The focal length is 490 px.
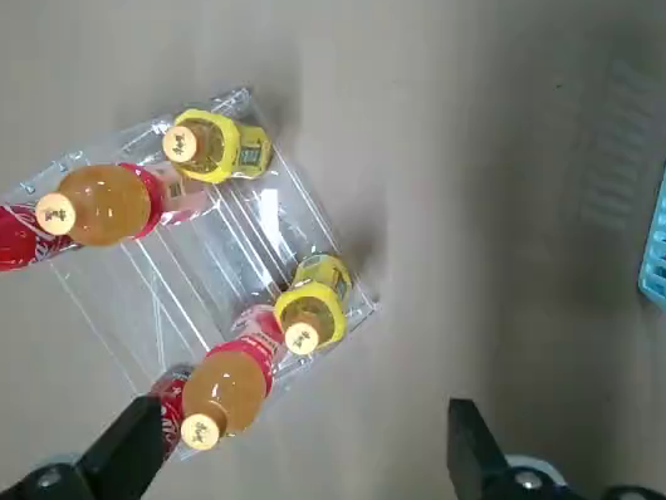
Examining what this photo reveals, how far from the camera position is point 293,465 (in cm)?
67.4

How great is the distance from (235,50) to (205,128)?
0.728ft

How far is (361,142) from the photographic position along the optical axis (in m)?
0.591

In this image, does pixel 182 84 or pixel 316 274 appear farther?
pixel 182 84

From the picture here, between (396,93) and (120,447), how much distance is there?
1.751ft

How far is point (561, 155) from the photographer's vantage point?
57.3cm

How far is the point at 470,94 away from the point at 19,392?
72.9cm

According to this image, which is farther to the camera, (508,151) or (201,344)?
(201,344)

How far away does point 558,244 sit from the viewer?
59.1 cm

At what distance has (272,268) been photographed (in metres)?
0.624

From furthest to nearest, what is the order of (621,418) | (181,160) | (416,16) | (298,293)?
(621,418), (416,16), (298,293), (181,160)

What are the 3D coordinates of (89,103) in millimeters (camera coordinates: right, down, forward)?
(-306, -184, 609)

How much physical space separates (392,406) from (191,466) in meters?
0.300

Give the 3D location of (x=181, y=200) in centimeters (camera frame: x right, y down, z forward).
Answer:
(-14.6, -4.8, 46.8)

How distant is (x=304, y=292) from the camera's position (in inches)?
17.78

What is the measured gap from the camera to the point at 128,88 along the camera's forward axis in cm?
60.2

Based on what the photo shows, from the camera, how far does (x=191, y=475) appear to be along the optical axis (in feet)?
2.266

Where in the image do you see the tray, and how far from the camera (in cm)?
(156, 304), 64.6 cm
